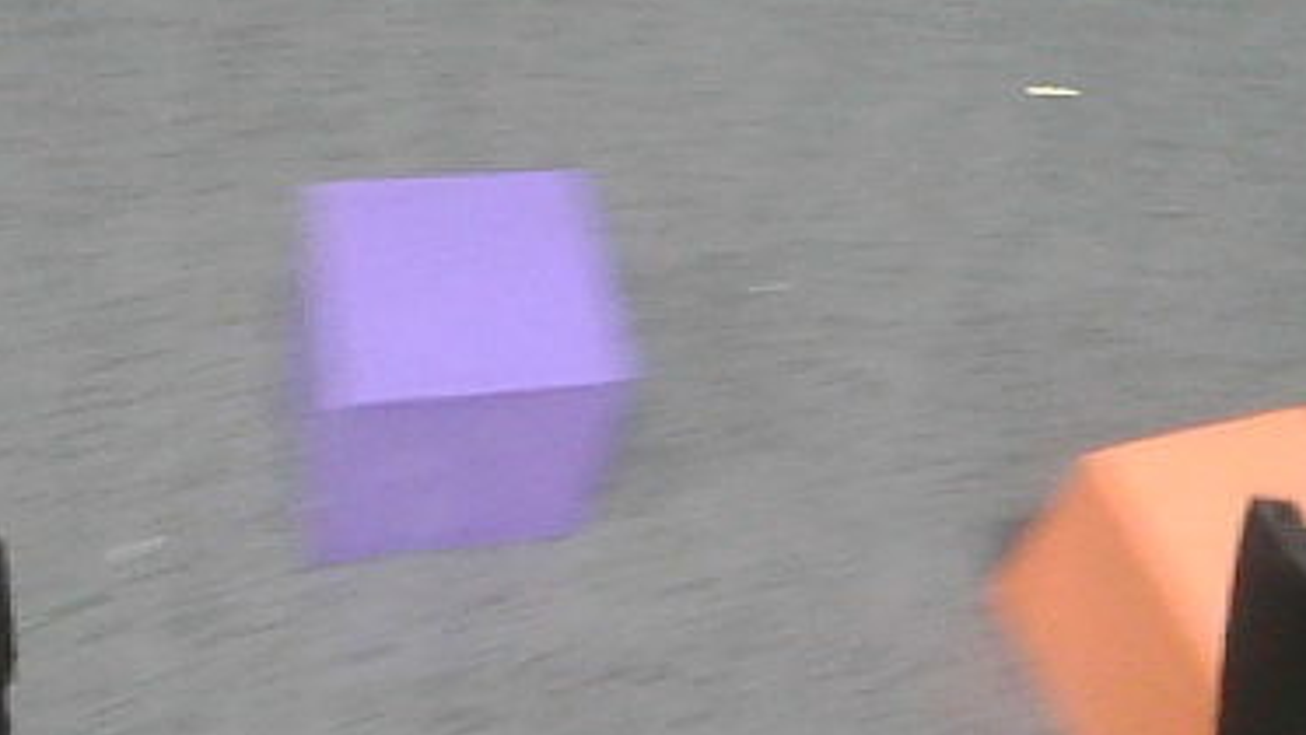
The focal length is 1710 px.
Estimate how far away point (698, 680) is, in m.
0.378
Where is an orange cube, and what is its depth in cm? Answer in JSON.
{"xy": [1111, 589], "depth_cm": 36.5}
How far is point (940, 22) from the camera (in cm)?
55.2
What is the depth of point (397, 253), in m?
0.369
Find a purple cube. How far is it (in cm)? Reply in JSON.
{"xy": [463, 369], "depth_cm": 35.0}
